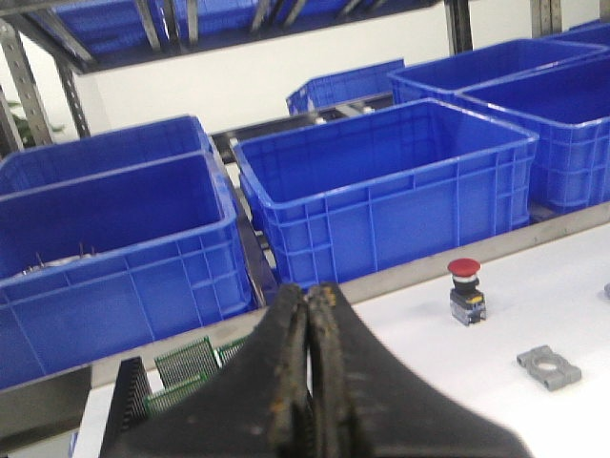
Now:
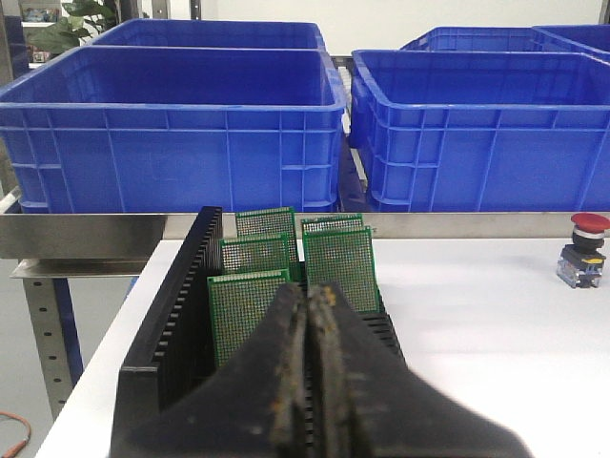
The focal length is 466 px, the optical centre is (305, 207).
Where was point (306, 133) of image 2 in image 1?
[205, 251]
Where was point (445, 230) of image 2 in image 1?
[355, 295]
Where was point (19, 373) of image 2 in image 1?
out of view
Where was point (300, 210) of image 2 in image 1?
[220, 318]
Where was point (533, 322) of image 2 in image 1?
[440, 372]
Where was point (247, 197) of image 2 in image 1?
[166, 321]
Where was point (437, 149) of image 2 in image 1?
[326, 230]
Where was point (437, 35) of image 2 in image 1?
[313, 86]
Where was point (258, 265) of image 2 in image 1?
hidden
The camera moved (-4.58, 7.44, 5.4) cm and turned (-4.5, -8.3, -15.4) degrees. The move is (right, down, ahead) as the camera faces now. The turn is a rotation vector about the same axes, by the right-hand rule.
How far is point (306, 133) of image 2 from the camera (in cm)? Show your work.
Match in image 1: (205, 251)
Lens distortion: small
Without the rotation = (205, 251) rotated by (4.5, 8.3, 15.4) degrees = (270, 196)
Shift in y = 196 - 133 = 63 px
Pixels from centre = 196 - 207 = -11 px
Depth = (focal length * move down - pixels from centre * move ahead) / shift = (466 * 7.44 - (-11) * 5.4) / 63 = (3467.04 - (-59.4)) / 63 = 3526.44 / 63 = 56.0 cm
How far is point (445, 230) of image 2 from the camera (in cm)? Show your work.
Match in image 1: (355, 295)
Lens distortion: small
Without the rotation = (355, 295) rotated by (4.5, 8.3, 15.4) degrees = (402, 279)
Shift in y = 279 - 230 = 49 px
Pixels from centre = 279 - 207 = 72 px
Depth = (focal length * move down - pixels from centre * move ahead) / shift = (466 * 7.44 - 72 * 5.4) / 49 = (3467.04 - 388.8) / 49 = 3078.24 / 49 = 62.8 cm
